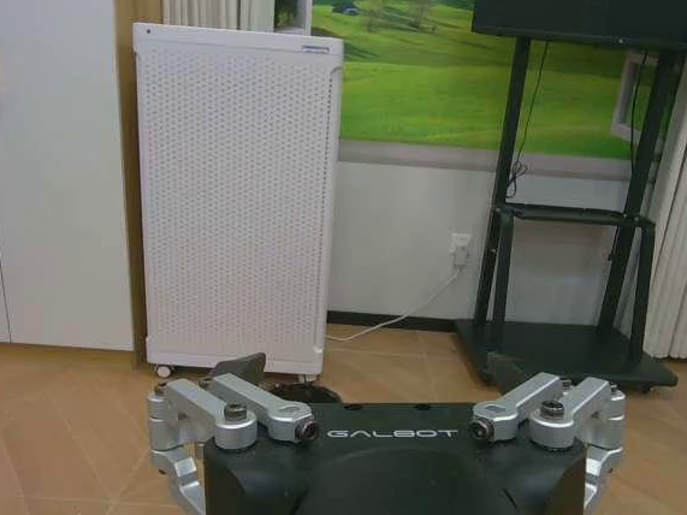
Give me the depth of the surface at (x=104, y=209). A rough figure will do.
142 centimetres

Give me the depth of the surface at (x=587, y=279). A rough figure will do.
195 centimetres

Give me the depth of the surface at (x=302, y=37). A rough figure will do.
123 centimetres

